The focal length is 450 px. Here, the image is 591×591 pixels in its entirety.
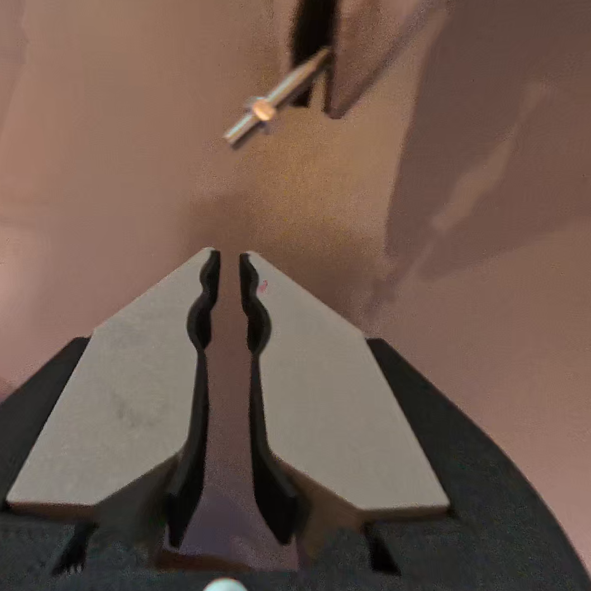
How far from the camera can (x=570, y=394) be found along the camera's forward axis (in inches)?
7.23

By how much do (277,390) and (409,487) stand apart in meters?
0.027

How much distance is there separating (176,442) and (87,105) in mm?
262

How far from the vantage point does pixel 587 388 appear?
183 mm

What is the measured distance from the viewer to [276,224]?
0.221 metres

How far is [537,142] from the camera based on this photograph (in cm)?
19.5

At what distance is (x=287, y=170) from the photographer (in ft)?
0.728

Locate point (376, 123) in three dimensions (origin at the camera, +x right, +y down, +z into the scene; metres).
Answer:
(0.033, -0.079, 0.212)

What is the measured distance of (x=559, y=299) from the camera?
0.616 feet

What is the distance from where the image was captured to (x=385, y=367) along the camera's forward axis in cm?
9.2

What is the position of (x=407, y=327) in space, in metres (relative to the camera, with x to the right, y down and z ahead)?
(0.044, 0.013, 0.201)

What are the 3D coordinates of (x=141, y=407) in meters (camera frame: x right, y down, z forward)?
(-0.028, 0.020, 0.076)

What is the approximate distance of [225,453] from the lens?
216 mm

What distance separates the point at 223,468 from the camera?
21.5 cm
